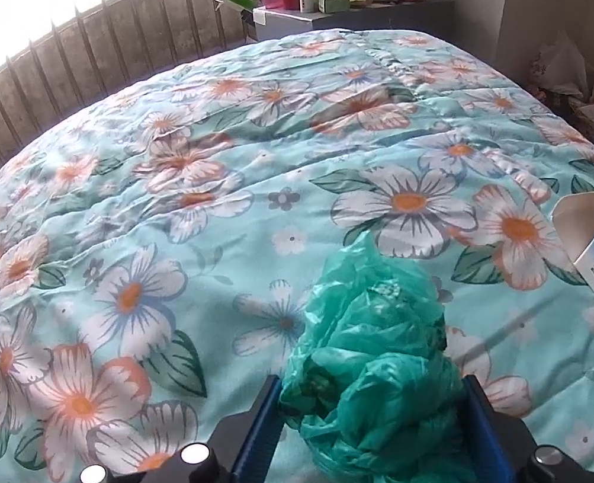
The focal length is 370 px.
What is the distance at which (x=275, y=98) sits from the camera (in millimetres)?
284

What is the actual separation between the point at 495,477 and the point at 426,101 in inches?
10.44

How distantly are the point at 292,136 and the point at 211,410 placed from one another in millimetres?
183

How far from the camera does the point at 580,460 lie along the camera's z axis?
0.287 ft

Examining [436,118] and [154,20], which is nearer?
[436,118]

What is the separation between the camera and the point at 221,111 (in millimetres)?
285

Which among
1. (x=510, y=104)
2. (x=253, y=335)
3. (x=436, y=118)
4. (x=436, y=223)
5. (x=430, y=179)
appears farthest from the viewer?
(x=510, y=104)

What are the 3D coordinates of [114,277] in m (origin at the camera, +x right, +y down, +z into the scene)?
(-0.102, 0.016, 0.183)

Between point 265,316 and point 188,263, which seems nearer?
point 265,316

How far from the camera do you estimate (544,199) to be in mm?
176

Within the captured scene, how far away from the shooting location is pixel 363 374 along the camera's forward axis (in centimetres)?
8.2

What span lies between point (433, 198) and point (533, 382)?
107mm

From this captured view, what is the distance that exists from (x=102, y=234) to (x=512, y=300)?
233 millimetres

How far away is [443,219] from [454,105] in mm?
132

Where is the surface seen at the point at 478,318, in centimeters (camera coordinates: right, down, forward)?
(7.5, 3.1, 13.5)

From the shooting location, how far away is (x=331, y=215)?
0.185 metres

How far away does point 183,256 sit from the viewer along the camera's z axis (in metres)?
0.183

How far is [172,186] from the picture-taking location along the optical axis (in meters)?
0.229

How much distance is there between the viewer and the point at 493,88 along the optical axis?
294 millimetres

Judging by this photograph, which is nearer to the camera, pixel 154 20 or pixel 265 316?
pixel 265 316

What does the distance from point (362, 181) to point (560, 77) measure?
1.410 m

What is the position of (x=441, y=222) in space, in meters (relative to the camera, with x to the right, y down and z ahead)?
(0.071, -0.011, 0.171)

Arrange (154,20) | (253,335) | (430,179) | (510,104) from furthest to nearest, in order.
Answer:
(154,20) → (510,104) → (430,179) → (253,335)
